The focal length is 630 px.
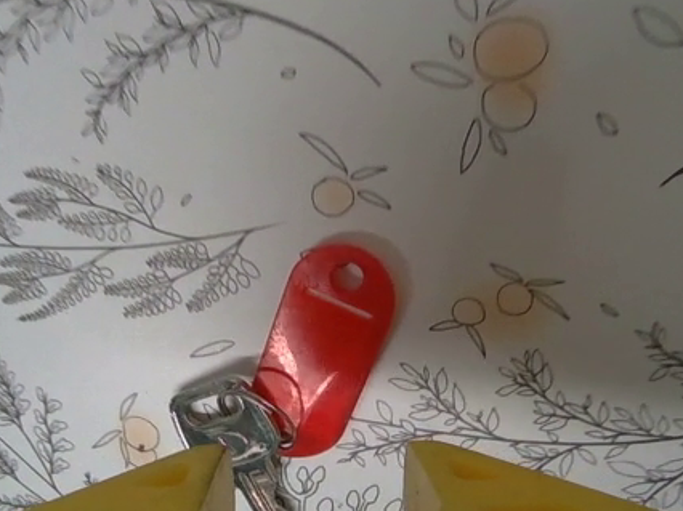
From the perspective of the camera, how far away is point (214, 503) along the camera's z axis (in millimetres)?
79

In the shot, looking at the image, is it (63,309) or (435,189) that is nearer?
(435,189)

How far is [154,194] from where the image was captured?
0.13 metres

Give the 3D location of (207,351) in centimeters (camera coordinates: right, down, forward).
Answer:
(-3.0, 2.1, 13.8)

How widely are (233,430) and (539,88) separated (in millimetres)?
93

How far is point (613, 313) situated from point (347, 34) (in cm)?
7.2

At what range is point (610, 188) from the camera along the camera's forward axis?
115 millimetres

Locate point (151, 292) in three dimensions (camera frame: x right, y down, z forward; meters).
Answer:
(-0.042, 0.008, 0.138)

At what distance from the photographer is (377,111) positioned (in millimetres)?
119

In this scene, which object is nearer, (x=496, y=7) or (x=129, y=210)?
(x=496, y=7)

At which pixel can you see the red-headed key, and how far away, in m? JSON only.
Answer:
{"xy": [327, 325], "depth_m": 0.128}

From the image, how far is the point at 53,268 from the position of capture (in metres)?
0.14

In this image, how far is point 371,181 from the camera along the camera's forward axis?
12.3cm

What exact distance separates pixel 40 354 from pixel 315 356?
69 mm

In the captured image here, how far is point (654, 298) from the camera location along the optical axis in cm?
11.8

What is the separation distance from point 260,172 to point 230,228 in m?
0.01

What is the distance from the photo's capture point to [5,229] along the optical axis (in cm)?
14.1
